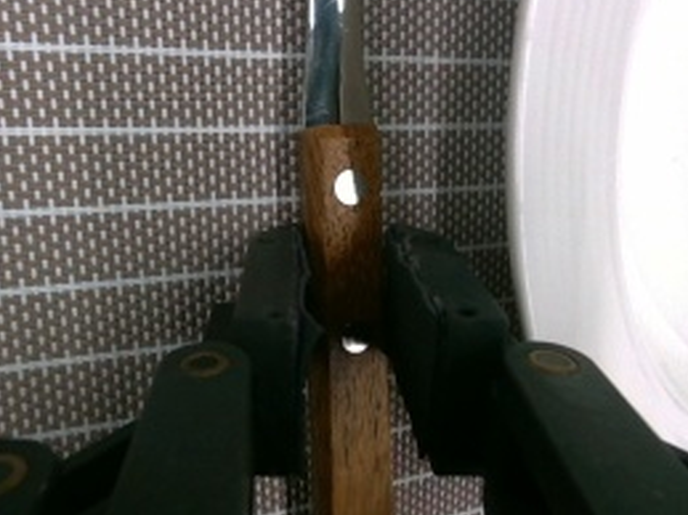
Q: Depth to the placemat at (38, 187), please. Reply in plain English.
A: In this image, the depth of the placemat at (38, 187) is roughly 8.7 cm.
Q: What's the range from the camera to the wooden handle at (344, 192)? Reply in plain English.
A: Looking through the camera, the wooden handle at (344, 192) is about 8.2 cm away.
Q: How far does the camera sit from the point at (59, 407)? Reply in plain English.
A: Measured from the camera, the point at (59, 407) is 9.6 cm away.
